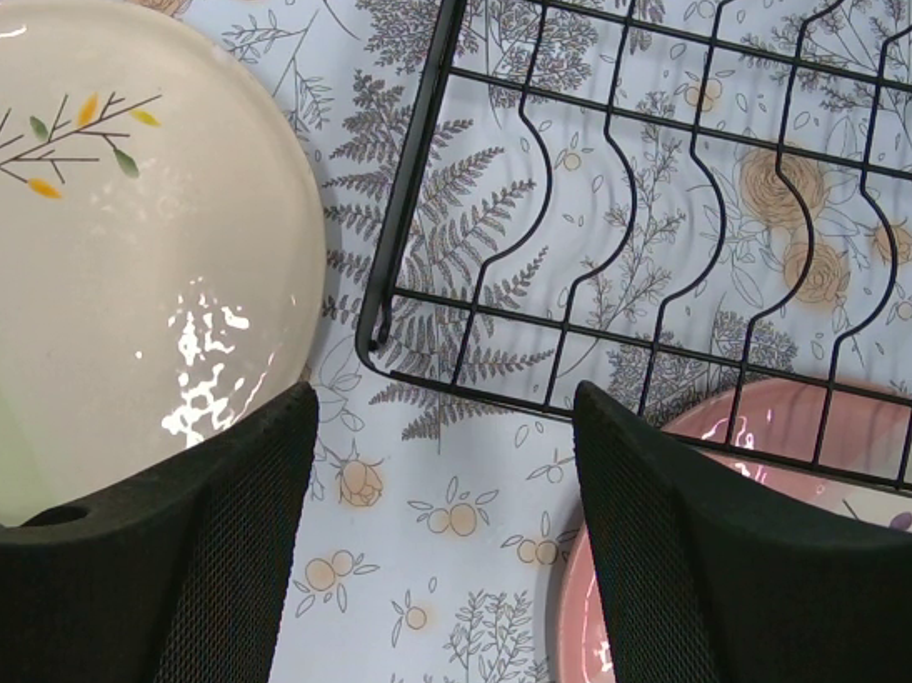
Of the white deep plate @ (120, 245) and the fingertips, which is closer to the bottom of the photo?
The fingertips.
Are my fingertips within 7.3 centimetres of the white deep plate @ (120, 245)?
No.
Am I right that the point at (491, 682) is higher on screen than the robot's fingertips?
No.
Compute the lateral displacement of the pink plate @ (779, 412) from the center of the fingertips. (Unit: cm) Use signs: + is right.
13.4
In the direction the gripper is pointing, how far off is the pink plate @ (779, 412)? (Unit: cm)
5.7
